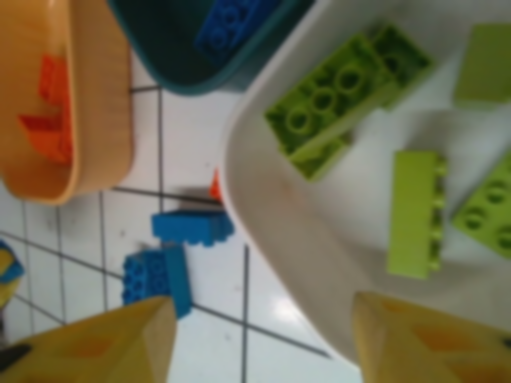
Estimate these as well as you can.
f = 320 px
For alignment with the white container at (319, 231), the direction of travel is right.
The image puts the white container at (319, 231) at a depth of 220 mm.
